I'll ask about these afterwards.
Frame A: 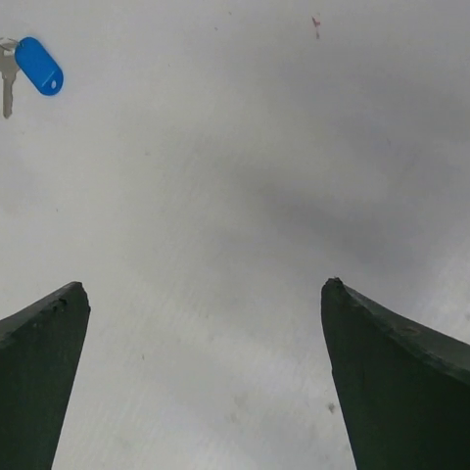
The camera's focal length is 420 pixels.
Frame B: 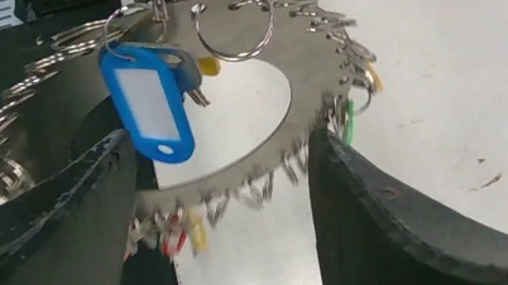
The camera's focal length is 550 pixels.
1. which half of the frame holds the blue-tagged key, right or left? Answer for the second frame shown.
left
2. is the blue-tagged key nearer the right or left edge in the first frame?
left
